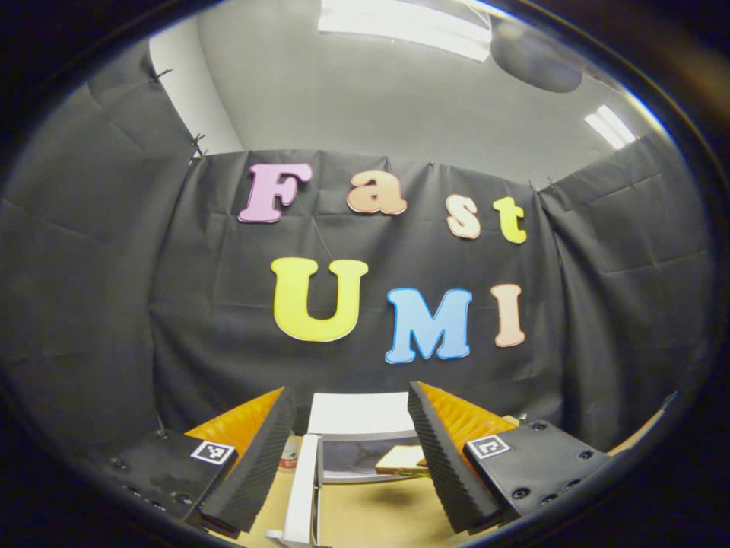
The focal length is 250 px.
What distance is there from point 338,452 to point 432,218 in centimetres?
109.6

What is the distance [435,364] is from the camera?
2.855 feet

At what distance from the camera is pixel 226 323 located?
0.73m

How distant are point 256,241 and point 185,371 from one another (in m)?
0.64

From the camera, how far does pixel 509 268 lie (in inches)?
41.35

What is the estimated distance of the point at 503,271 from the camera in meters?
1.04

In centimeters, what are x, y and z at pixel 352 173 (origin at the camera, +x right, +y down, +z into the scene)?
(-5.3, -53.7, 106.1)

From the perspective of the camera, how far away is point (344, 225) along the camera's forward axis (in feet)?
3.17

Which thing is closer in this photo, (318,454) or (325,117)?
(318,454)

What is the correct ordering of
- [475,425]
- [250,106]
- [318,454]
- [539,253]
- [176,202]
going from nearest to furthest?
1. [475,425]
2. [318,454]
3. [176,202]
4. [539,253]
5. [250,106]

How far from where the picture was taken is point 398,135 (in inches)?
86.88

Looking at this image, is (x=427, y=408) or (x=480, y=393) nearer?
(x=427, y=408)

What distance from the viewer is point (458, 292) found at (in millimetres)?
972

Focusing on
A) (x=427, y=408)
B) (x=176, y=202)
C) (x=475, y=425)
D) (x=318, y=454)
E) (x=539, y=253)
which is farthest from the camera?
(x=539, y=253)

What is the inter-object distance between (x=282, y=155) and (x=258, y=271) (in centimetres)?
69.3

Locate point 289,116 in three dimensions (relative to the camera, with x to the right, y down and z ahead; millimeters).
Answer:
(-758, -1903, 1965)

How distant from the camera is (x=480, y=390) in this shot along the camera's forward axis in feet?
2.78

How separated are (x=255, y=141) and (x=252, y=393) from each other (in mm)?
2968

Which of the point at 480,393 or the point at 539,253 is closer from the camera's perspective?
the point at 480,393

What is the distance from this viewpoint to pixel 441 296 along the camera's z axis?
3.115ft

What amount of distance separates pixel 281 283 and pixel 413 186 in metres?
0.78

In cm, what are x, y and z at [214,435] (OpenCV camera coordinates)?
(-6.4, 8.0, 6.7)

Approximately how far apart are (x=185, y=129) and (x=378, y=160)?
105.3cm
